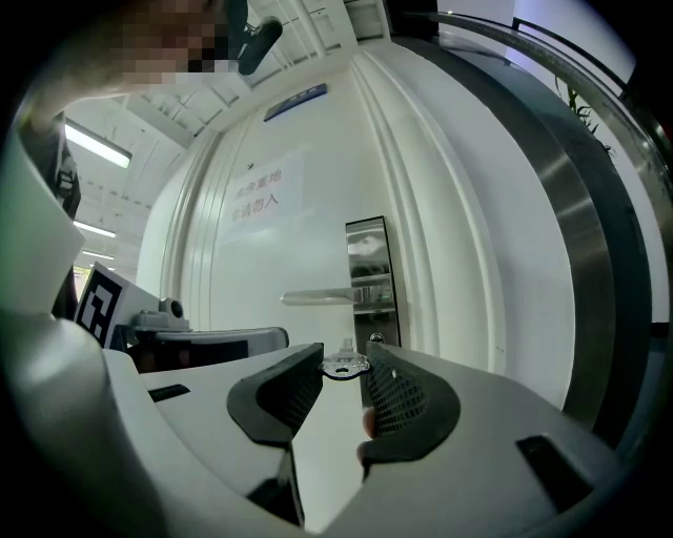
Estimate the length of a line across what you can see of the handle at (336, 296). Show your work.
Actual span ≈ 15.8 cm
Endpoints: (281, 300), (391, 293)
Span in pixels = sqrt((391 - 281)^2 + (300 - 293)^2) = 110 px
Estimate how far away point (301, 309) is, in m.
0.279
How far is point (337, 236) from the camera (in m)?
0.280
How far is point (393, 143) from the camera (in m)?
0.238
